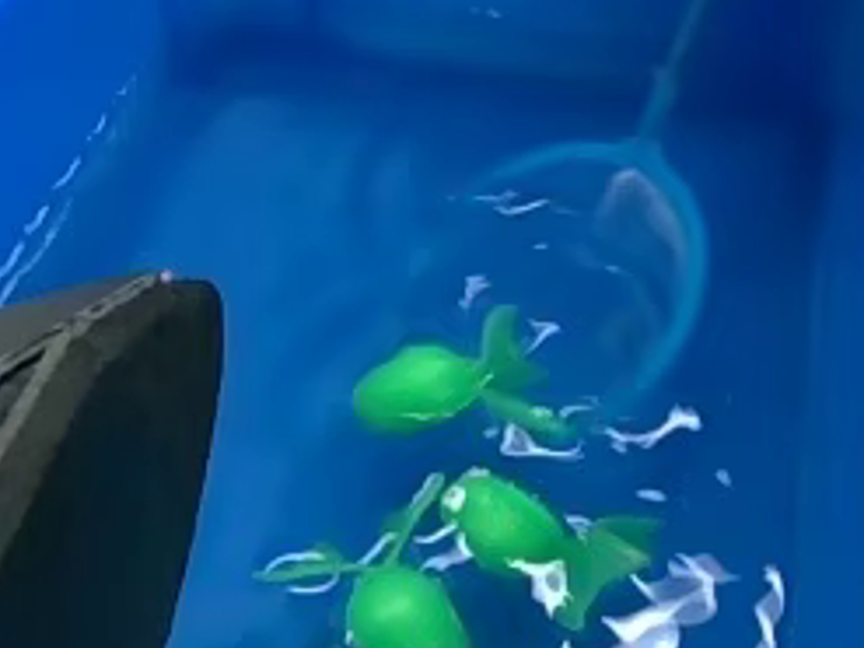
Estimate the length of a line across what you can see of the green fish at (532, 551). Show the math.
Physical size ≈ 3.0 cm
Opposite edges: (454, 528), (622, 578)
Apparent size = √((622 - 454)² + (578 - 528)²) = 175 px
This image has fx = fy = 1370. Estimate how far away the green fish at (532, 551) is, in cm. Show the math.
Depth = focal length × physical size / apparent size = 1370 × 3.0 / 175 = 23.5 cm
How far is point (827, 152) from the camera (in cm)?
32.9
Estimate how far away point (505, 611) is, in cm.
22.6
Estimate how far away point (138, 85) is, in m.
0.317
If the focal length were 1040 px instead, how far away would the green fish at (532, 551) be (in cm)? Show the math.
Depth = focal length × physical size / apparent size = 1040 × 3.0 / 175 = 17.8 cm
